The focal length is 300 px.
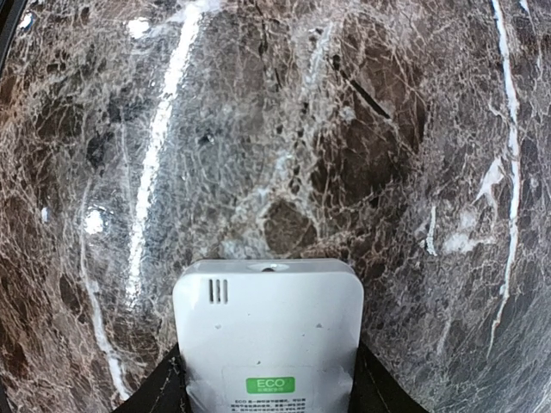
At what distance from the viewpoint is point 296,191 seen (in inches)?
3.52

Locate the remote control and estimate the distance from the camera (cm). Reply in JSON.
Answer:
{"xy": [269, 335], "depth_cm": 7.9}

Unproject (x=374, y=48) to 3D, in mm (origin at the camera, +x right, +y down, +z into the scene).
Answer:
(35, -53, 84)

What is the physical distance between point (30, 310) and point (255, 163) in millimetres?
112

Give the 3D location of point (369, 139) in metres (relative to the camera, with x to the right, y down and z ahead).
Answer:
(0.032, -0.021, 0.088)

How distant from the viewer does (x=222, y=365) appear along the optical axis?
79mm

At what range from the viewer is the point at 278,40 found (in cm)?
8.3

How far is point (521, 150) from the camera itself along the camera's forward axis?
0.295ft

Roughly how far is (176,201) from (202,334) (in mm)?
41

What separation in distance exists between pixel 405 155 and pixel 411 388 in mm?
99

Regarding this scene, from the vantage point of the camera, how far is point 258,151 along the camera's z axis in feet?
0.286

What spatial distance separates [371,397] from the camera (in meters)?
0.072

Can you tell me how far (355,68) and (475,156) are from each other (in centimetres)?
5.5

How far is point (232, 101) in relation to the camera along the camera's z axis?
8.5 centimetres

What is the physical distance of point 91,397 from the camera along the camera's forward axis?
9.8 centimetres
